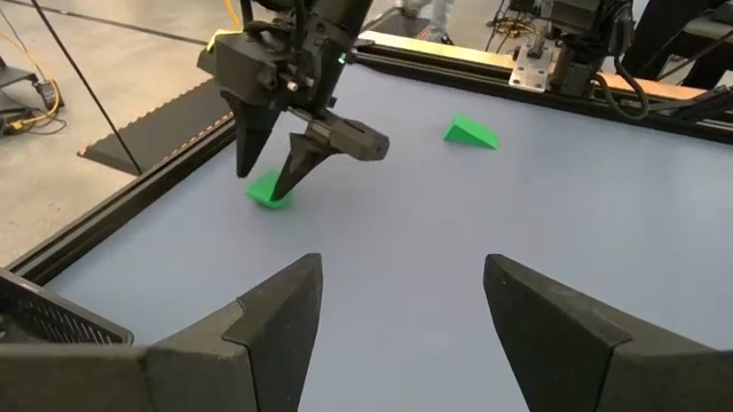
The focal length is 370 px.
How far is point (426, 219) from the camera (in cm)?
35.3
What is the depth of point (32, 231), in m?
1.411
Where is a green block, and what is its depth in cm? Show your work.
Location: (466, 132)
Edge pixels: (450, 127), (496, 135)
Span in the image = sqrt((496 - 450)**2 + (135 - 127)**2) = 47 px
Actual span ~ 6.0 cm
Distance from the camera = focal length * actual span / span in the image = 370 * 6.0 / 47 = 47.2 cm
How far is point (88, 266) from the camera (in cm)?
30.2
